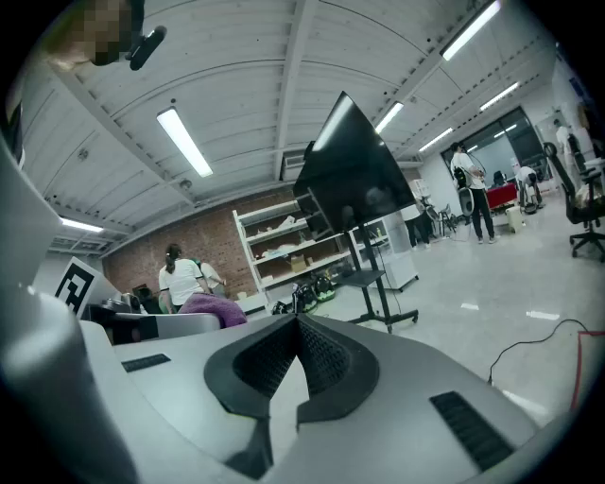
From the look of it, the small shelf at (x=366, y=279) is 1.0 metres from the camera.
From the look of it, pixel (x=290, y=268) is 3.1 metres from the camera.
From the look of it, pixel (x=285, y=212) is 3.0 metres from the camera.
From the look of it, pixel (x=210, y=249) is 2.8 metres from the camera.
From the look of it, pixel (x=235, y=224) is 3.0 metres from the camera.
